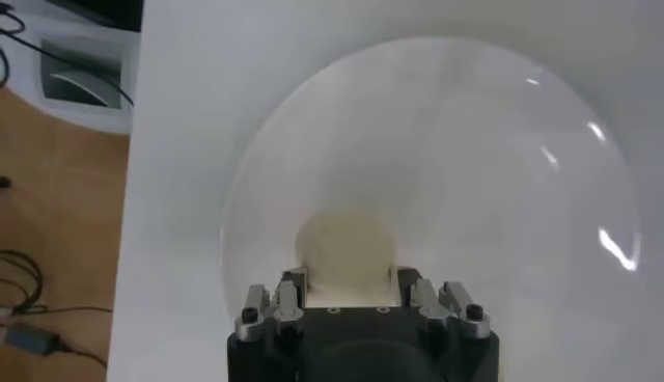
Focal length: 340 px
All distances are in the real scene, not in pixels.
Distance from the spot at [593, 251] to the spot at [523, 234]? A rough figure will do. 6 centimetres
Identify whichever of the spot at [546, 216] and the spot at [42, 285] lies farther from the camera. the spot at [42, 285]
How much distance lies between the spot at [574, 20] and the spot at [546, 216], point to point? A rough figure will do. 15 centimetres
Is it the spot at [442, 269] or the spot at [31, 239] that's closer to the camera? the spot at [442, 269]
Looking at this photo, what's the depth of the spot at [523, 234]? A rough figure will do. 26 centimetres
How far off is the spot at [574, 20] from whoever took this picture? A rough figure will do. 26 centimetres
